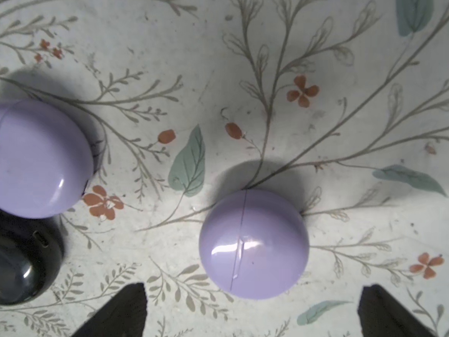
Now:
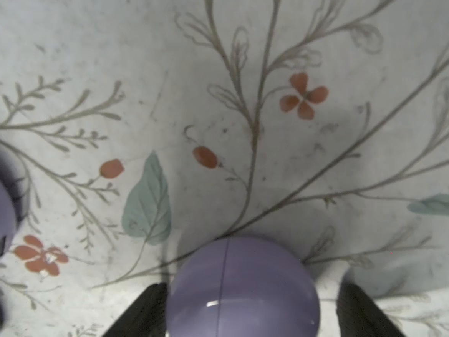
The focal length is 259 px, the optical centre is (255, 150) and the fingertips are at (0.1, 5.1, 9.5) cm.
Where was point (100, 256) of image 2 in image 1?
[148, 204]
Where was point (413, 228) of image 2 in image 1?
[377, 190]
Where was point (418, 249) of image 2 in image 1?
[381, 207]
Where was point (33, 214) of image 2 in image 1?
[104, 169]
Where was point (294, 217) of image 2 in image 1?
[293, 178]
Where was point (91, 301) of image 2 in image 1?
[135, 242]
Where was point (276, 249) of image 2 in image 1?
[281, 199]
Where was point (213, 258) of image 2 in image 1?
[236, 200]
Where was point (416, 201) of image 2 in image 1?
[378, 169]
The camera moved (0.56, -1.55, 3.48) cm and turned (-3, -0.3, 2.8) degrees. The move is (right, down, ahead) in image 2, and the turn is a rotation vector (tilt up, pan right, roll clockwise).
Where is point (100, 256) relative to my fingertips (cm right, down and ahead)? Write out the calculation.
In image 1: (148, 204)
Lens distortion: small
Corrected for the turn = (148, 204) rotated by (3, 0.3, -2.8) degrees = (153, 195)
Disparity in y = 195 − 256 = -61 px
Pixels from centre = 195 − 150 = 45 px
Depth = (focal length × move down − pixels from centre × move ahead) / disparity = (259 × (-1.55) − 45 × 3.48) / (-61) = (-401.45 − 156.6) / (-61) = -558.05 / (-61) = 9.1 cm
Right of the camera ≈ -5.5 cm
Down from the camera ≈ 3.5 cm
Offset = (right, down, depth) − fingertips = (-5.5, 3.5, 9.1) − (0.1, 5.1, 9.5) = (-5.6, -1.6, -0.4) cm
Is that point where the fingertips would close? no
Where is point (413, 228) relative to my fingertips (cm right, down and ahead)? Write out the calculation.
In image 1: (377, 190)
Lens distortion: small
Corrected for the turn = (377, 190) rotated by (3, 0.3, -2.8) degrees = (379, 170)
Disparity in y = 170 − 228 = -58 px
Pixels from centre = 170 − 150 = 20 px
Depth = (focal length × move down − pixels from centre × move ahead) / disparity = (259 × (-1.55) − 20 × 3.48) / (-58) = (-401.45 − 69.6) / (-58) = -471.05 / (-58) = 8.1 cm
Right of the camera ≈ 5.0 cm
Down from the camera ≈ 2.3 cm
Offset = (right, down, depth) − fingertips = (5.0, 2.3, 8.1) − (0.1, 5.1, 9.5) = (4.9, -2.8, -1.4) cm
Is that point where the fingertips would close? no
